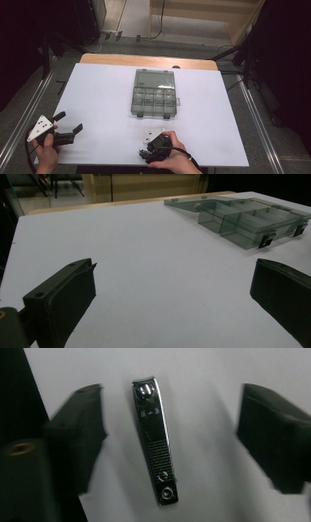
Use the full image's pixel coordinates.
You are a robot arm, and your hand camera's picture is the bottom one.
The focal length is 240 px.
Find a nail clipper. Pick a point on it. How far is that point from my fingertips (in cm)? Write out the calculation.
Where the fingertips would meet: pixel (172, 424), depth ≈ 11.2 cm
Nail clipper: pixel (155, 439), depth ≈ 11.3 cm
Forward = object depth - fingertip depth = 11.3 - 11.2 = 0.1 cm
Right of the fingertips ≈ -0.8 cm
Down from the fingertips ≈ 0.7 cm
Distance = √(forward² + right² + down²) = √(0.1² + (-0.8)² + 0.7²) = 1.1 cm
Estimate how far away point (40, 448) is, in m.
0.068
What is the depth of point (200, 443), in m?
0.115
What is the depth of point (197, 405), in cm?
11.9
